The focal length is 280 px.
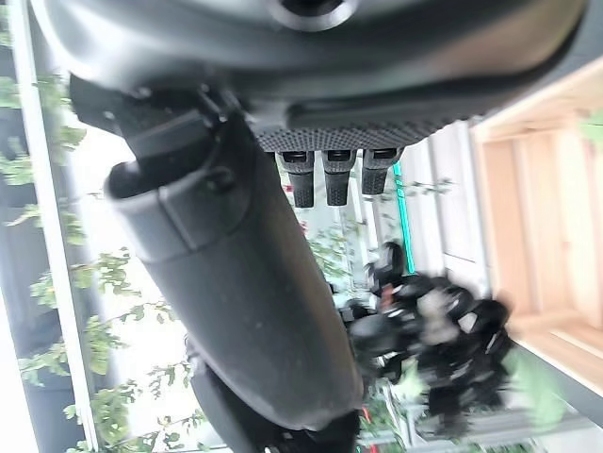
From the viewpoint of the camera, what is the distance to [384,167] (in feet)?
0.47

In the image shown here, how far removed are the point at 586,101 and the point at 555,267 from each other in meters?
0.27

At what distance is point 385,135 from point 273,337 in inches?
2.26

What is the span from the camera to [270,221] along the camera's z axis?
0.200 ft

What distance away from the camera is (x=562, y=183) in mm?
452

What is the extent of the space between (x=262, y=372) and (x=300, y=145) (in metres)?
0.07

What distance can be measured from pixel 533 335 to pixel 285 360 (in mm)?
548

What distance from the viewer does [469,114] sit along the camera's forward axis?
0.06 metres

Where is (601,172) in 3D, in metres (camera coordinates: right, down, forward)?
(0.417, -0.087, 0.389)

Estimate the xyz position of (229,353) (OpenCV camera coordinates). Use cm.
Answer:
(-1.8, 2.9, 7.0)

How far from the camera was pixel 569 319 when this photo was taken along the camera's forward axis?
1.510ft

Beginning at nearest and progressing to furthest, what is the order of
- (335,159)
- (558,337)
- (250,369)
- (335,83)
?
(335,83), (250,369), (335,159), (558,337)

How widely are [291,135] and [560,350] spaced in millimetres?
532

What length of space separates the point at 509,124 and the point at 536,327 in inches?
12.89

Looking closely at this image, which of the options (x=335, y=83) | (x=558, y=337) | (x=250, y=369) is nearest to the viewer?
(x=335, y=83)

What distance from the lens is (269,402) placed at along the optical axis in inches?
3.19

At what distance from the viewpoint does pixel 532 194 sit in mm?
469

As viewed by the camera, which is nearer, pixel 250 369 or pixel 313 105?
pixel 313 105

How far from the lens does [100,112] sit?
0.05 m

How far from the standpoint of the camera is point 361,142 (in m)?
0.08

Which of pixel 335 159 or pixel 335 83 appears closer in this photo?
pixel 335 83

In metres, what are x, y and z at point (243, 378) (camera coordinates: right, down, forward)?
(-0.015, 0.038, 0.075)

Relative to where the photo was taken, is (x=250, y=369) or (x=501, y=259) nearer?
(x=250, y=369)
